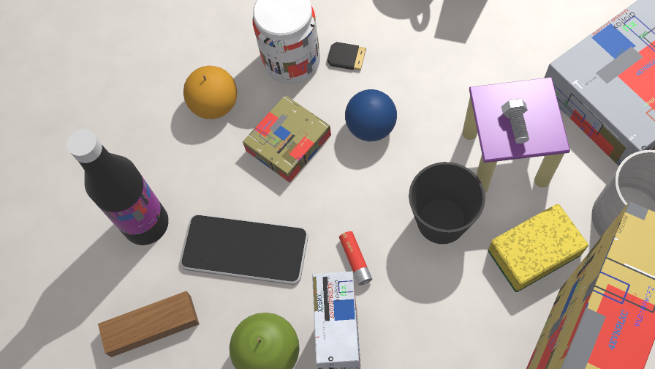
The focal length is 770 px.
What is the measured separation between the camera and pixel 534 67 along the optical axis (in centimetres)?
104.2

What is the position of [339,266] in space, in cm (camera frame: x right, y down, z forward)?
(1.5, 10.1, 94.8)

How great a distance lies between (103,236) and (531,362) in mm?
542

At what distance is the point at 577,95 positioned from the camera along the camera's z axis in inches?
37.75

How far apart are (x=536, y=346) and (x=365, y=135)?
0.324m

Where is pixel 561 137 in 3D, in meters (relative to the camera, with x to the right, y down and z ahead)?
(0.267, -0.054, 0.884)

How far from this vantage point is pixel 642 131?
0.926 m

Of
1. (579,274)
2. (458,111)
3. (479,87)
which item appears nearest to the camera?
(579,274)

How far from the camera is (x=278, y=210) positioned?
983 millimetres

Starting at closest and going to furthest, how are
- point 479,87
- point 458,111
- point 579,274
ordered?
point 579,274 < point 479,87 < point 458,111

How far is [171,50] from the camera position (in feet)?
3.571

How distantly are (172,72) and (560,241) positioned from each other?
0.562 m

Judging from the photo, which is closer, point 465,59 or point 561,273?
point 561,273

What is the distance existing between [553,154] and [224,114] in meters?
0.419

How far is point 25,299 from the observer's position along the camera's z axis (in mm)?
956

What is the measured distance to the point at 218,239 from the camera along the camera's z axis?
964 mm

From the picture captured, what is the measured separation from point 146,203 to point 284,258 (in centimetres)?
17.8

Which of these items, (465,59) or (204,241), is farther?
(465,59)

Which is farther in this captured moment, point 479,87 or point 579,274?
point 479,87

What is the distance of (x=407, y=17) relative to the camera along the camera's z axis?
108.6cm

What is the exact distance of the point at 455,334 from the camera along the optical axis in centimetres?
90.7

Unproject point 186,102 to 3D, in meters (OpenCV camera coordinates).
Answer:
(-0.183, -0.107, 1.005)

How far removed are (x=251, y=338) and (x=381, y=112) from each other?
31.9cm
